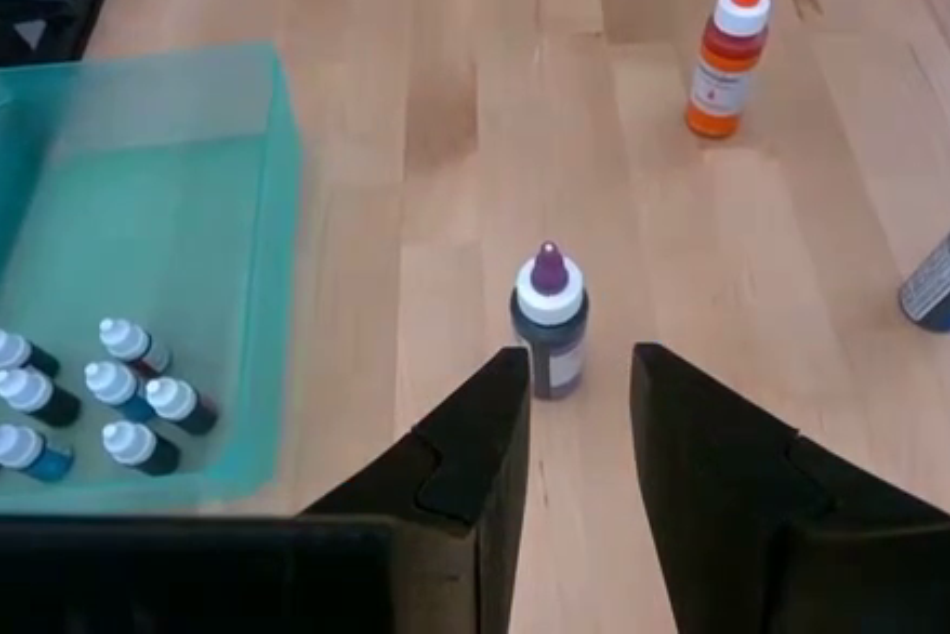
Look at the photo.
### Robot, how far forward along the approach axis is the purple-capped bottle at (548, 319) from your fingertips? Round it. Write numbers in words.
seventeen centimetres

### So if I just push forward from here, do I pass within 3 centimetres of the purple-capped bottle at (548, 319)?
nope

